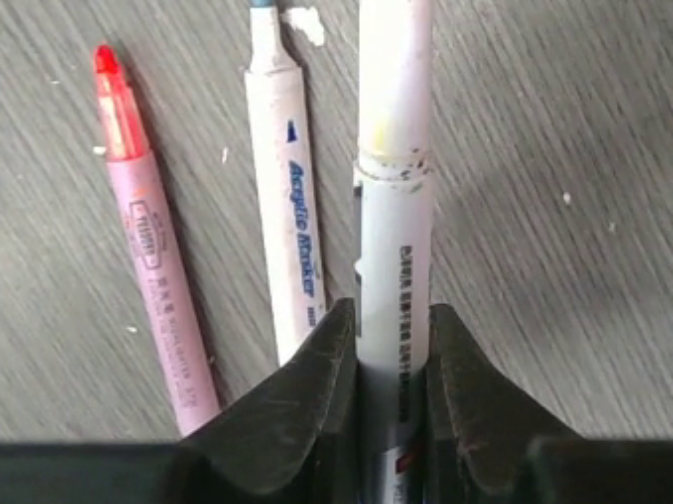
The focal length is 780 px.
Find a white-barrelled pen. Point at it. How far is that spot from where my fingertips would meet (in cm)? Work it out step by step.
Where the fingertips would meet: pixel (392, 318), depth ≈ 14.9 cm
White-barrelled pen: pixel (276, 82), depth ≈ 16.5 cm
Forward = object depth - fingertip depth = 16.5 - 14.9 = 1.6 cm
Right of the fingertips ≈ -2.5 cm
Down from the fingertips ≈ -4.8 cm
Distance = √(forward² + right² + down²) = √(1.6² + (-2.5)² + (-4.8)²) = 5.6 cm
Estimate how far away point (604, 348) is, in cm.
18.0
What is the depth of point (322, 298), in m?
0.188
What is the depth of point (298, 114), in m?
0.169
